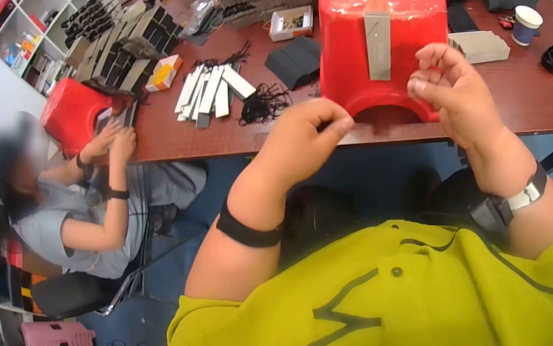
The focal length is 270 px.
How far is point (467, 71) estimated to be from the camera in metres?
0.216

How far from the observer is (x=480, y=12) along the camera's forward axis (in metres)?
0.466

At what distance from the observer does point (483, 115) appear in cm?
20.6

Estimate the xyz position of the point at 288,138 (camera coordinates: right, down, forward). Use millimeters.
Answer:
(13, -36, 273)

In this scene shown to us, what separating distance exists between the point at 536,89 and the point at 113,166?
41.75 inches

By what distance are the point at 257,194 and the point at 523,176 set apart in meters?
0.303

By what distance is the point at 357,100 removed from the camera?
44.4 centimetres

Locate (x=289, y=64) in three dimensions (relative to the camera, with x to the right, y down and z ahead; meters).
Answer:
(0.023, -0.245, 0.567)

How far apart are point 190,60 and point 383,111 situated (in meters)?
0.613

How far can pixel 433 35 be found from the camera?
0.281 metres

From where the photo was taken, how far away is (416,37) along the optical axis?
0.288 m

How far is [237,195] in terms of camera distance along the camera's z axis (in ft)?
0.976

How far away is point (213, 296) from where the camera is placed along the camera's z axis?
0.310 m

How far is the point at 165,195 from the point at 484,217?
116.4 cm

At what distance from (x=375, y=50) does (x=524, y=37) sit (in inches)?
19.58

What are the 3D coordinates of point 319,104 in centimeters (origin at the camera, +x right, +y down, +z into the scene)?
(4.6, -7.4, 28.0)

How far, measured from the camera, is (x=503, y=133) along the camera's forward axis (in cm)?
20.7
